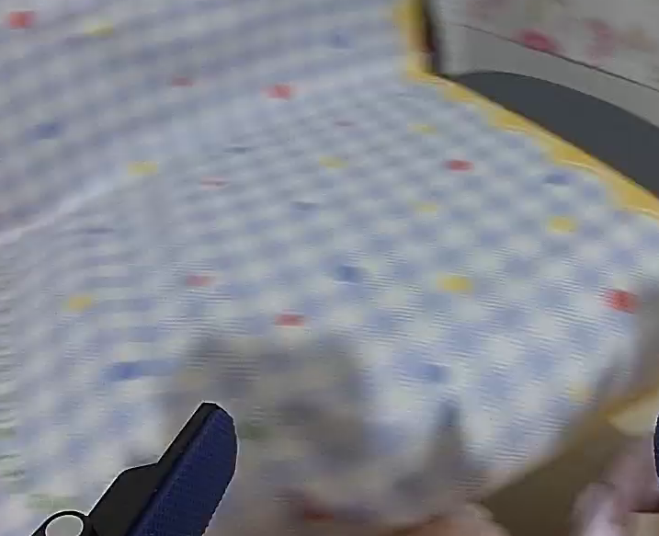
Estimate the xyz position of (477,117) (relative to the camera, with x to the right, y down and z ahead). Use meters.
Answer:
(0.126, -0.131, 0.469)

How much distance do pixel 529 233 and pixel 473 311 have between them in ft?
0.26

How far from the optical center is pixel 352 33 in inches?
20.73

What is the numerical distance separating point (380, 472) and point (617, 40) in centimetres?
62.3

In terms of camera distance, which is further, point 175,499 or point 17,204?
point 17,204

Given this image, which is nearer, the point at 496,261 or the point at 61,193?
the point at 496,261

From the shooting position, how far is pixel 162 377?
0.28 meters

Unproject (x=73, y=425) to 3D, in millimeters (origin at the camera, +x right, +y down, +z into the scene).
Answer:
(-136, 80, 266)

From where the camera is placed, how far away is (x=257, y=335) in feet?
0.97

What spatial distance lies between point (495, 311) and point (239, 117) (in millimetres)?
328

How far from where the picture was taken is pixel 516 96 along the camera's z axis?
0.49 metres

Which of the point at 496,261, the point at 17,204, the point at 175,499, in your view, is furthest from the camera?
the point at 17,204

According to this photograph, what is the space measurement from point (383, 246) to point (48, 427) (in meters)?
0.23

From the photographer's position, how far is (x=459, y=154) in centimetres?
42.5

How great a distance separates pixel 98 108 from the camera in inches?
17.62

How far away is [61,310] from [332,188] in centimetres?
20.7

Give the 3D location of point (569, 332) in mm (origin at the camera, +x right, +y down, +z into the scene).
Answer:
(128, 35, 285)

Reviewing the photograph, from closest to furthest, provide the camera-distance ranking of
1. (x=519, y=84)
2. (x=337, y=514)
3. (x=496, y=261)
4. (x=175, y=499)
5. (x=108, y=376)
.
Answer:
(x=175, y=499)
(x=337, y=514)
(x=108, y=376)
(x=496, y=261)
(x=519, y=84)

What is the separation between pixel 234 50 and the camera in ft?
1.58

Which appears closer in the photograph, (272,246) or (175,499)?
(175,499)

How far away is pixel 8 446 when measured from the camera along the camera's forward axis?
26.5 centimetres

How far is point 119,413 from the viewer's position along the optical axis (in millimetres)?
266

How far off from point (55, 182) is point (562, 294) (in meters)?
0.41
